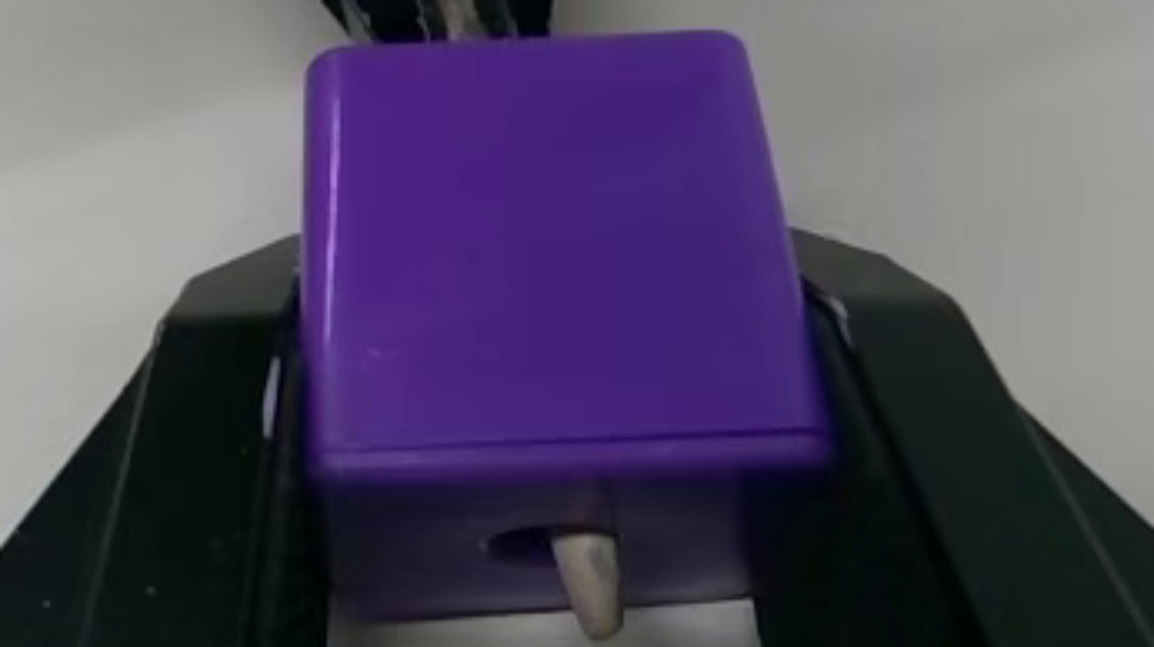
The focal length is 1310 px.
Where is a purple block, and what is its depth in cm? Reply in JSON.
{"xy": [548, 298], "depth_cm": 7.2}
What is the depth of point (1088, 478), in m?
0.065
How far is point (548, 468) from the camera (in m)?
0.067
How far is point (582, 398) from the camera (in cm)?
6.8
